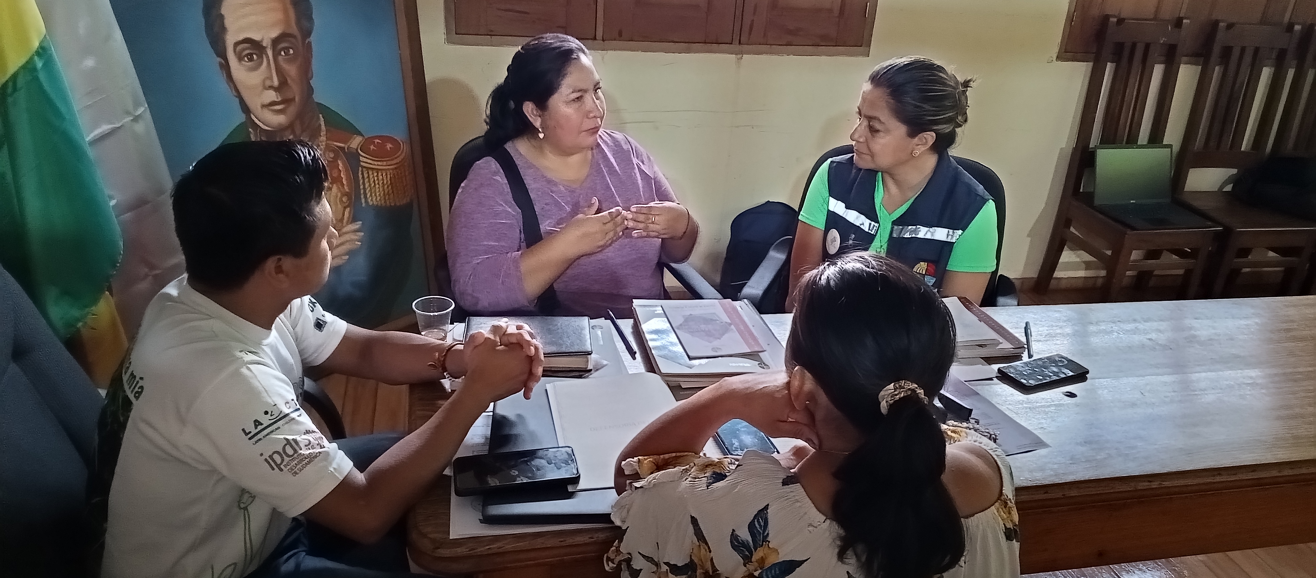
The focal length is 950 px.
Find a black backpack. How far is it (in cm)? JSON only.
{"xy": [760, 256], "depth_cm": 257.4}
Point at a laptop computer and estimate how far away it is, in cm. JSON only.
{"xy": [1140, 187], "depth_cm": 281.5}
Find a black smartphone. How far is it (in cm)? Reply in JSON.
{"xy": [515, 470], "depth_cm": 114.6}
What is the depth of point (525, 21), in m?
2.353
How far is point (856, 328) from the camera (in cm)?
99.6
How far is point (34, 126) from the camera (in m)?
1.343
